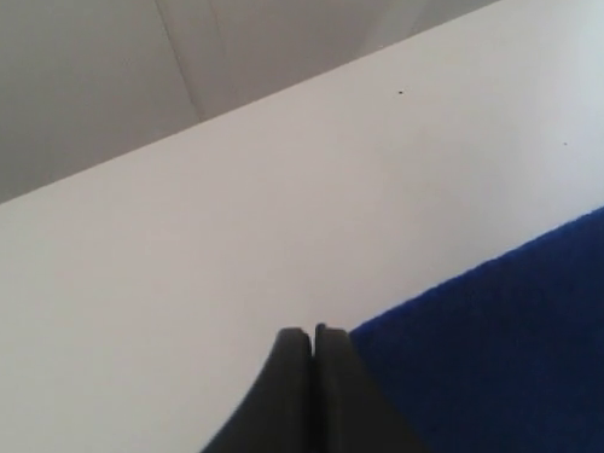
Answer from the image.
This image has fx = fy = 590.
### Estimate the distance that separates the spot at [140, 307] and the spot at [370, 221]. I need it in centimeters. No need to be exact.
approx. 12 centimeters

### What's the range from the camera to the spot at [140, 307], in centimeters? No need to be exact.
approx. 28 centimeters

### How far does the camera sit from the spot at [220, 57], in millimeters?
approx. 699 millimeters

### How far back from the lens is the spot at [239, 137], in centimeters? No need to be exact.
approx. 34 centimeters

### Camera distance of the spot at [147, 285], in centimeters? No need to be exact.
approx. 29 centimeters

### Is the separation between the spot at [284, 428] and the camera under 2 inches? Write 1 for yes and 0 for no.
0

